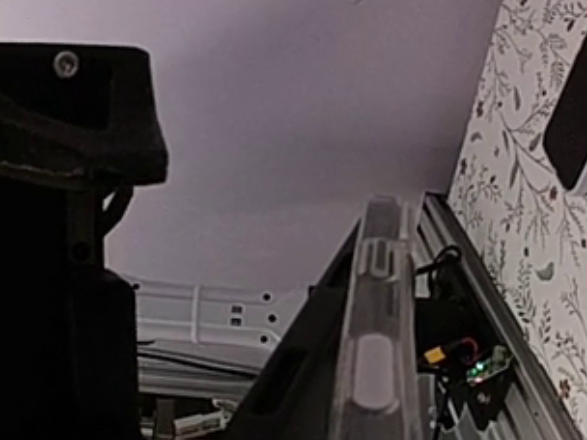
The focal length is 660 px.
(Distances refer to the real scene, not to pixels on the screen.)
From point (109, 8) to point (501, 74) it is 40.0 cm.
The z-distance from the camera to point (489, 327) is 53.6 cm.
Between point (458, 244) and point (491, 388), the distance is 18.2 cm.
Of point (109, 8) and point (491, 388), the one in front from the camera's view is point (491, 388).
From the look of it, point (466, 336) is 54.5 cm from the camera.
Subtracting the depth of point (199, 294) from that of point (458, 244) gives 10.5 cm.
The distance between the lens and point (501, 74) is 58.4 cm.
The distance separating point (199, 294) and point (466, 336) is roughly 22.9 cm.
